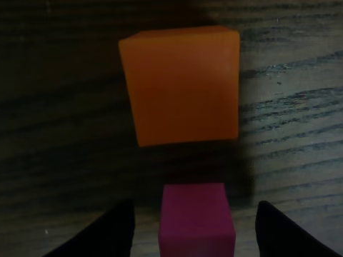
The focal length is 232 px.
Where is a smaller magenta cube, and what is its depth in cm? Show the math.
Pixel: (196, 218)
Edge pixels: (161, 220), (231, 220)
Span in pixels = 231 − 161 = 70 px
Physical span ≈ 2.5 cm
Distance from the camera = focal length × physical span / span in pixels = 232 × 2.5 / 70 = 8.3 cm
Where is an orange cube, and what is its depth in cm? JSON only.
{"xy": [181, 84], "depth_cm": 5.3}
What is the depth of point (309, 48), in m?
0.076
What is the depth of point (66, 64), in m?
0.075
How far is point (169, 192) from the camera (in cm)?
9.3
